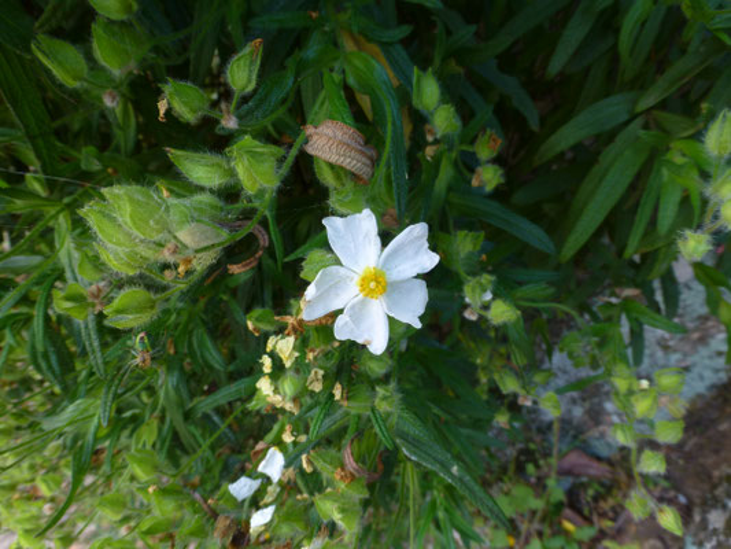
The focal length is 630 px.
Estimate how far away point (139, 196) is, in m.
0.127
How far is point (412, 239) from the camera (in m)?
0.135
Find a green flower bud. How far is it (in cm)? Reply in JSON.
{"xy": [203, 168], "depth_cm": 13.4}
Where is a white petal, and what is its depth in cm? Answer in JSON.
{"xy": [354, 239], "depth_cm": 13.6}
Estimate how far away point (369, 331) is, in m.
0.137
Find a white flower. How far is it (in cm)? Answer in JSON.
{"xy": [370, 279], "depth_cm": 13.8}
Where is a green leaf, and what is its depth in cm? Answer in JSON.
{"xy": [383, 118], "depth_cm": 15.6}
